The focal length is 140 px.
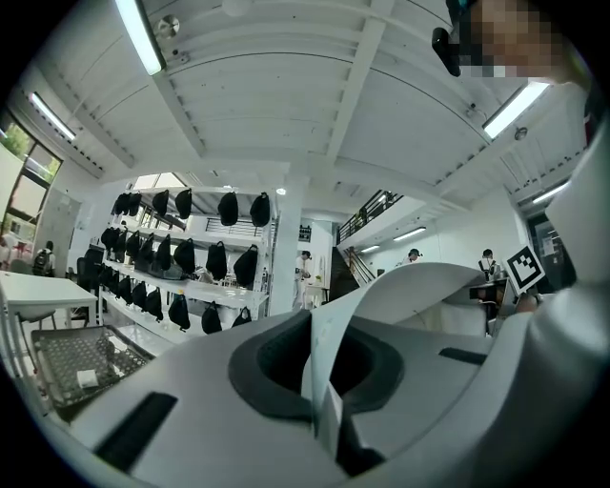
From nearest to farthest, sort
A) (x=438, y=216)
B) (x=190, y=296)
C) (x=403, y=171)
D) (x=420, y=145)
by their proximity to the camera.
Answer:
(x=190, y=296), (x=420, y=145), (x=403, y=171), (x=438, y=216)

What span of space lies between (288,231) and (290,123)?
4.135ft

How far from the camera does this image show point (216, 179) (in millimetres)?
4939

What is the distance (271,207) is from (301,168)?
0.983m

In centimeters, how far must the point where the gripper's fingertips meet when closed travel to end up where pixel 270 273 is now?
139.8

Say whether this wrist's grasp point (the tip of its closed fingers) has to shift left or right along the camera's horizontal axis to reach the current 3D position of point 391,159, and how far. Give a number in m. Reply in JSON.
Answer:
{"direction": "right", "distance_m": 1.187}

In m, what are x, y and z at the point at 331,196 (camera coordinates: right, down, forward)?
(1.159, -2.130, 6.563)

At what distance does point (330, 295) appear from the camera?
3.080 meters

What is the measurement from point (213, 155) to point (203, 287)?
5.794 feet

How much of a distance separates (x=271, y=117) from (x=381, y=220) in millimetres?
3655

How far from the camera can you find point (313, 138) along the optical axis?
5.195 ft

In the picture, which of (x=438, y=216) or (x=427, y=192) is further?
(x=438, y=216)

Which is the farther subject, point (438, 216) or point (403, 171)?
point (438, 216)

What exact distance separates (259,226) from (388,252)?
531.5 cm

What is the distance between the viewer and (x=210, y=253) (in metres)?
0.848

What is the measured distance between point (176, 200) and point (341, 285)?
10.325 ft

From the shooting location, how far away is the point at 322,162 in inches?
71.66

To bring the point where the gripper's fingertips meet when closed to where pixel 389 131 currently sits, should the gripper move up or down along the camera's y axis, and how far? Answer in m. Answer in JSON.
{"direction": "up", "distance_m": 1.340}

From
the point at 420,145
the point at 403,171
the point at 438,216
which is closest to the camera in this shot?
the point at 420,145

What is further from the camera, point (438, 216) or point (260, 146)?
point (438, 216)

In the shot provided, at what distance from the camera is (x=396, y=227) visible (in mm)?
3615

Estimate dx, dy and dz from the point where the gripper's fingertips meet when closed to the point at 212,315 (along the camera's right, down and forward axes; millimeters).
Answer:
(-619, 421, 666)

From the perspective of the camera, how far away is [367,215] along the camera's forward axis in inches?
194.01

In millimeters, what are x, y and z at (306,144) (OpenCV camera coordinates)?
(-2, -1280, 1677)

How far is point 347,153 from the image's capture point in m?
1.752

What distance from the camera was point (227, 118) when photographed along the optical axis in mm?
1264

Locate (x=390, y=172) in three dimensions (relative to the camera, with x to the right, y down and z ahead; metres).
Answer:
(1.273, -1.066, 1.888)
